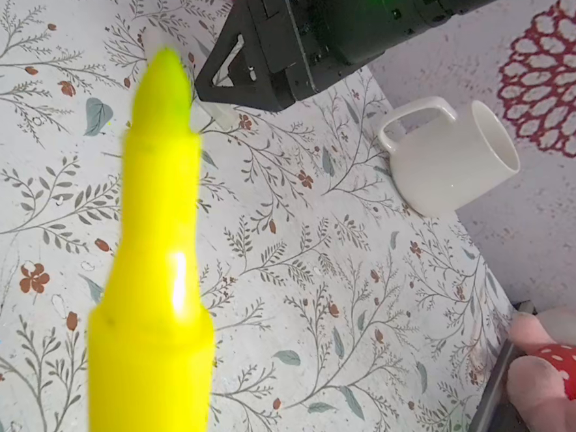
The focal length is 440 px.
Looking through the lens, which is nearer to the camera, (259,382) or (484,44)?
(259,382)

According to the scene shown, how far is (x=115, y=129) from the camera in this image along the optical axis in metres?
0.285

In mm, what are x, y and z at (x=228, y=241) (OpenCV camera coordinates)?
(-44, 17, 322)

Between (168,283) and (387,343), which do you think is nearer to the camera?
(168,283)

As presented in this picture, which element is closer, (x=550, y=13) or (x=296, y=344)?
(x=296, y=344)

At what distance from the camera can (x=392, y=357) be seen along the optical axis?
0.412m

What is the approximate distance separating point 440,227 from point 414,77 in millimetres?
205

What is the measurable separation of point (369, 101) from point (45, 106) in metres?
0.433

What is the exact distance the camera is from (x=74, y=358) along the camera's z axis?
19.8cm

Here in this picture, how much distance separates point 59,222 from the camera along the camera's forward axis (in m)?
0.223

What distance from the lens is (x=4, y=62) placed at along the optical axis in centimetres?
24.0

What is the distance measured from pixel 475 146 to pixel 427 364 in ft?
0.665

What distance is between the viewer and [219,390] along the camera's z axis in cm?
25.9

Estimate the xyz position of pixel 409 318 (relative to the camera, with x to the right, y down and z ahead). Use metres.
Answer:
(0.106, 0.092, 0.461)

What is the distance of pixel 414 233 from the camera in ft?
1.783

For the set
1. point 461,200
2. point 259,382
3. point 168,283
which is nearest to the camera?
point 168,283

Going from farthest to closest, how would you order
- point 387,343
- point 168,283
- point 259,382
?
point 387,343, point 259,382, point 168,283

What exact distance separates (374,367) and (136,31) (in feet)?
1.041

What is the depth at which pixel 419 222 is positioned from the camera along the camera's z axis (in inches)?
22.19

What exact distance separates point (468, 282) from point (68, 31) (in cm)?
49.5

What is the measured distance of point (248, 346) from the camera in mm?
294

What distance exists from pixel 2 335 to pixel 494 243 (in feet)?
2.133

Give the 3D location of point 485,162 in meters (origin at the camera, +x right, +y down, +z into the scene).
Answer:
(0.177, -0.044, 0.517)
